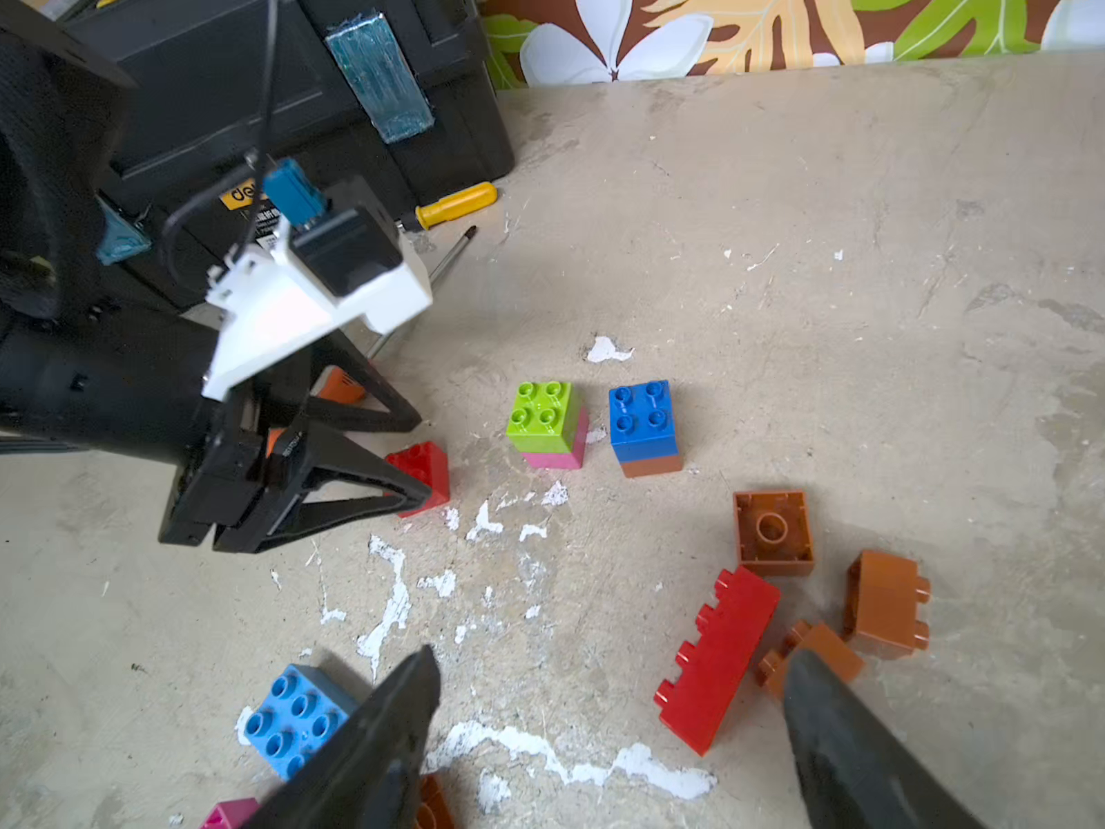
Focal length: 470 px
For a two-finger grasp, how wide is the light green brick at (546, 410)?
3.5 centimeters.
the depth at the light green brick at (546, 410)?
24.3 centimeters.
